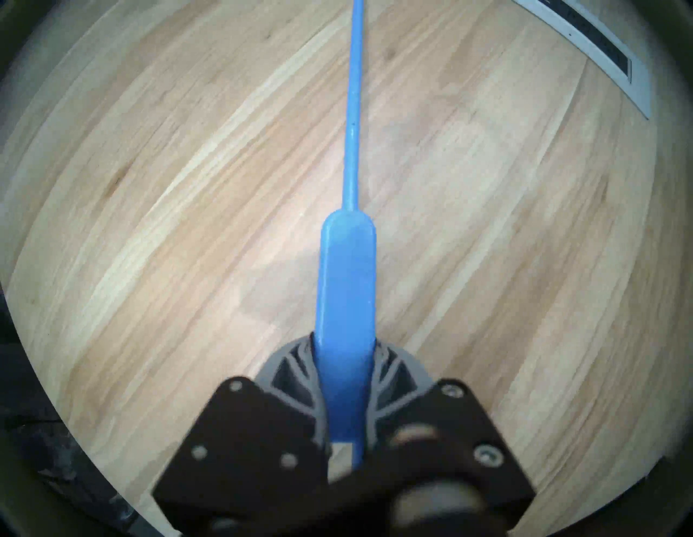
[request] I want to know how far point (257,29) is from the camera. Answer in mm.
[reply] Around 161 mm.
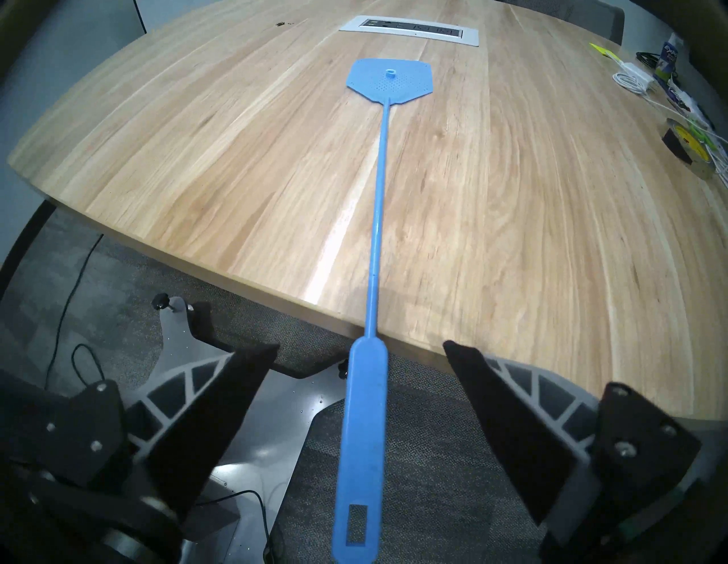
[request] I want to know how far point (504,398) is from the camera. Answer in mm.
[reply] Around 75 mm.
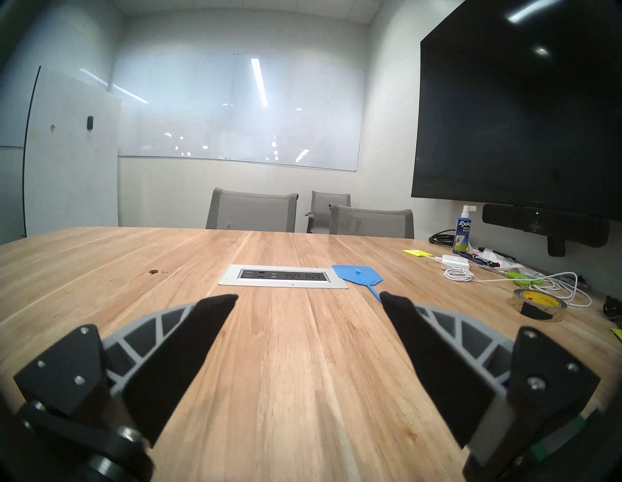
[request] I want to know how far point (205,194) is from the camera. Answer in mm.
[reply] Around 2620 mm.
